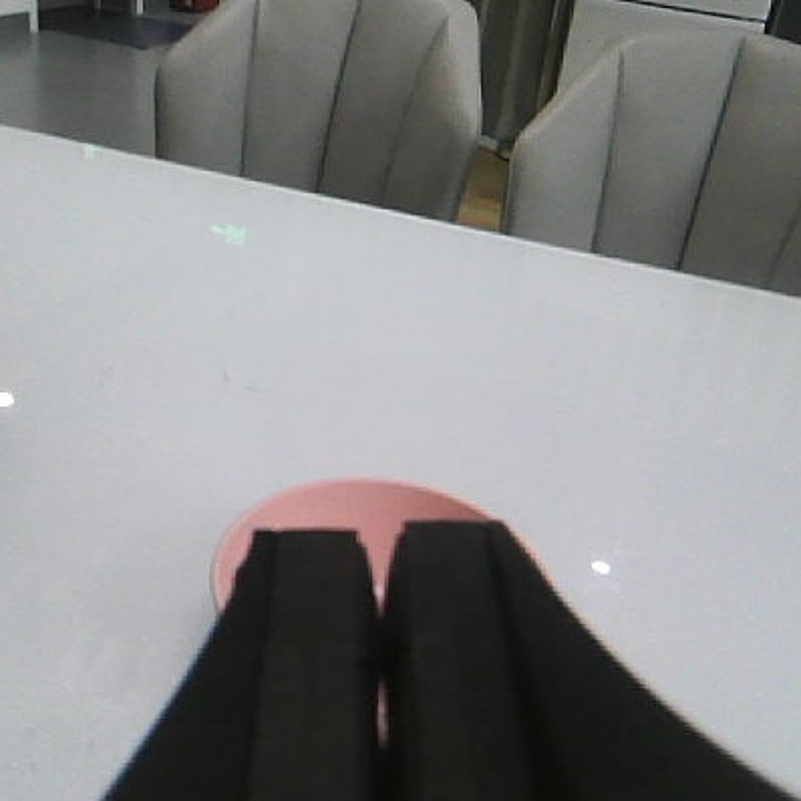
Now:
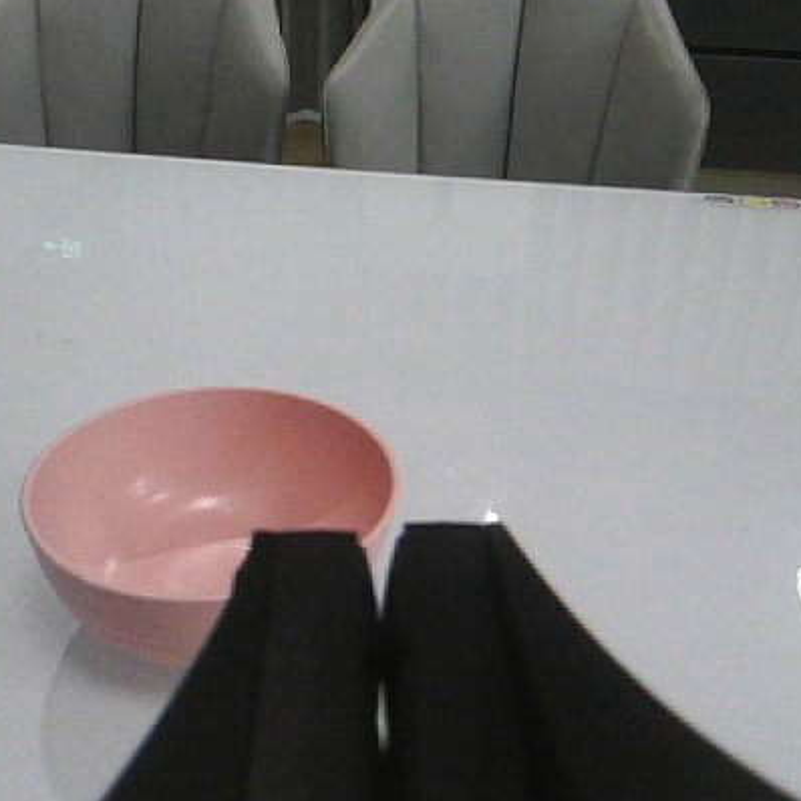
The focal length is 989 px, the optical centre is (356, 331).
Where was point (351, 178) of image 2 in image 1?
[527, 248]
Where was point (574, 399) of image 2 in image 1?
[733, 535]
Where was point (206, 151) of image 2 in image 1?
[388, 189]
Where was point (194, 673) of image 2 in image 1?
on the gripper
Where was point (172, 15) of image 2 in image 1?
[376, 54]
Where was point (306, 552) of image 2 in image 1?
on the gripper
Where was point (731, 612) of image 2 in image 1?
out of view
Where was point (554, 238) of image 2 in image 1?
[731, 348]
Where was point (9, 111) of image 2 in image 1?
[212, 128]
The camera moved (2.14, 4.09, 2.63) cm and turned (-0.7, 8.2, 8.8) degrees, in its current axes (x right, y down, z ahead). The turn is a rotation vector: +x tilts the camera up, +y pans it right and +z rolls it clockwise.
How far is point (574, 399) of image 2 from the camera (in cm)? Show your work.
In image 1: (733, 535)
Lens distortion: small
Without the rotation = (733, 535) rotated by (0.7, -8.2, -8.8) degrees = (602, 467)
Parallax in y = 467 - 399 = 68 px
Pixels from centre = 467 - 331 = 136 px
Depth = (focal length * move down - pixels from centre * move ahead) / parallax = (989 * 4.09 - 136 * 2.63) / 68 = (4045.01 - 357.68) / 68 = 3687.33 / 68 = 54.2 cm
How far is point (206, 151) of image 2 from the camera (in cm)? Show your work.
In image 1: (388, 189)
Lens distortion: small
Without the rotation = (388, 189) rotated by (0.7, -8.2, -8.8) degrees = (223, 183)
Parallax in y = 183 - 151 = 32 px
Pixels from centre = 183 - 331 = -148 px
Depth = (focal length * move down - pixels from centre * move ahead) / parallax = (989 * 4.09 - (-148) * 2.63) / 32 = (4045.01 - (-389.24)) / 32 = 4434.25 / 32 = 138.6 cm
